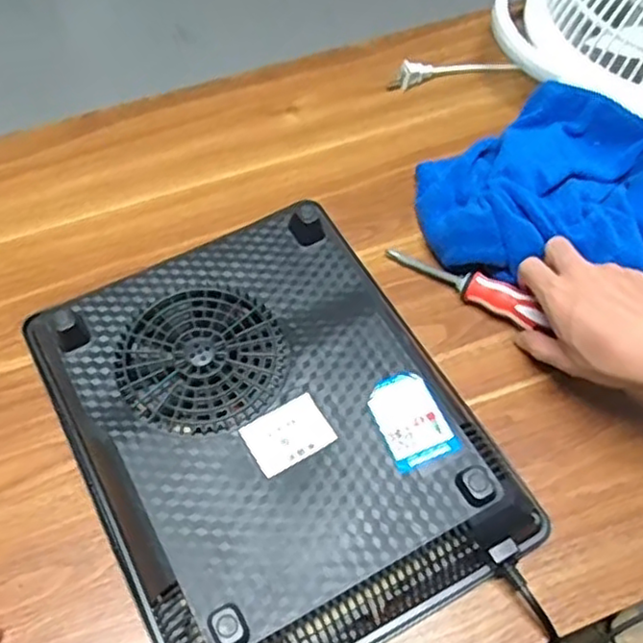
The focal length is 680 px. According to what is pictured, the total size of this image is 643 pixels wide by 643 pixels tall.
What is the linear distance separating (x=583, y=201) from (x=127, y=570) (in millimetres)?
468

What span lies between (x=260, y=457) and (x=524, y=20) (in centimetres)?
53.6

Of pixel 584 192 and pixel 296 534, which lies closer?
pixel 296 534

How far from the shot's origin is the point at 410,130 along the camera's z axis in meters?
0.70

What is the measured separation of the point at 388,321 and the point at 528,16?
400 mm

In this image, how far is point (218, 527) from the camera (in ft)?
1.41

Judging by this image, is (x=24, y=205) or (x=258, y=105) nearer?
(x=24, y=205)

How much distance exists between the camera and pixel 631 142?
0.64 m

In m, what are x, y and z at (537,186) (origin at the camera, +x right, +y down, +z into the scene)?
(0.183, -0.113, 0.594)

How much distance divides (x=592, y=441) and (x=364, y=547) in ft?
0.70

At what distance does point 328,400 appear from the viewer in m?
0.48

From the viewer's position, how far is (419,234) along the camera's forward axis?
24.44 inches

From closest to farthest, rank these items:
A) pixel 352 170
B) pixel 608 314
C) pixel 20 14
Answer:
1. pixel 608 314
2. pixel 352 170
3. pixel 20 14

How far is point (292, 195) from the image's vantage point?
64.9cm

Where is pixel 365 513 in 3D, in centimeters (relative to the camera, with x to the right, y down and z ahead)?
(2.8, 12.4, 43.5)

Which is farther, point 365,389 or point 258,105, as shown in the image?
point 258,105

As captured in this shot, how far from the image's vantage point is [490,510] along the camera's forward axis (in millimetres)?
440

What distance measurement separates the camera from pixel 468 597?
46.0cm

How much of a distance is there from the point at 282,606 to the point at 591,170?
0.46 metres

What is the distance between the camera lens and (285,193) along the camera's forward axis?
65.0 centimetres

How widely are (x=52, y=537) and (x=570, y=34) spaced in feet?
2.08

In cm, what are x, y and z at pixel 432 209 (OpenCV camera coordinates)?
(9.8, -9.9, 61.5)

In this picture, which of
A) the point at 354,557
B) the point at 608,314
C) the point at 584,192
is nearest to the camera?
the point at 354,557
